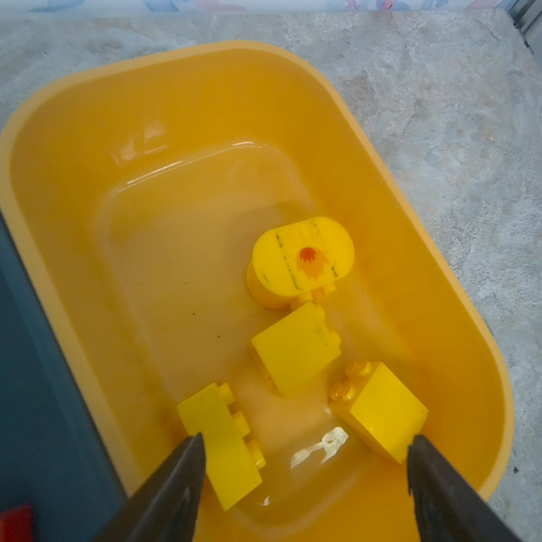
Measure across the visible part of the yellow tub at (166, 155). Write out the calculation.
Real span ≈ 16.3 cm
Opposite edges: (77, 380), (422, 226)
Span in pixels = √((422 - 77)² + (380 - 226)²) = 378 px
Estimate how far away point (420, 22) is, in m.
0.32
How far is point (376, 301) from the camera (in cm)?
21.1
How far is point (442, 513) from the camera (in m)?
0.07
